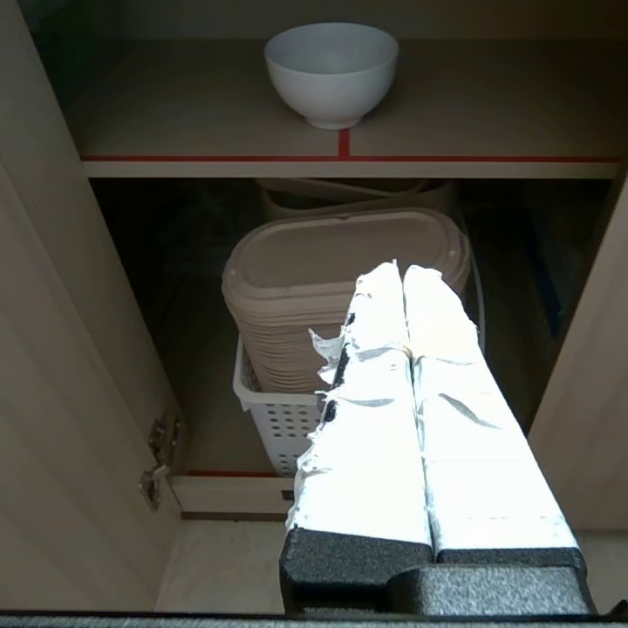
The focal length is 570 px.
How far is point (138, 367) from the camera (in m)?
0.589
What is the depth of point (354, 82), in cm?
46.3
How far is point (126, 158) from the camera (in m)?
0.479
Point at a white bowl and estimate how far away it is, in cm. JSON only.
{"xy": [331, 59], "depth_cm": 53.9}
